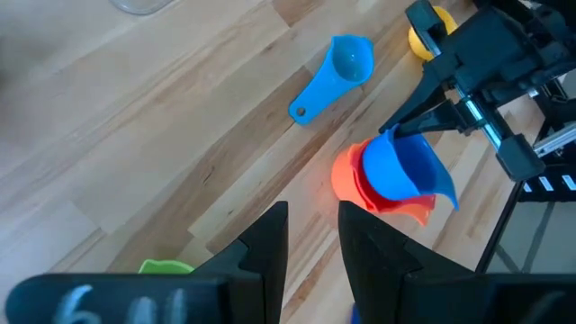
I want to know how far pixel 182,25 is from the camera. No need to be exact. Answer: about 12 inches
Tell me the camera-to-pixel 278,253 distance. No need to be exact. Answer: about 3 inches
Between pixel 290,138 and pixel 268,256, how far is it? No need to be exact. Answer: about 11 inches
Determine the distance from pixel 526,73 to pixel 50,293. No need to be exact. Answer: about 11 inches
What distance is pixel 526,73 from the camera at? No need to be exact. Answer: about 8 inches
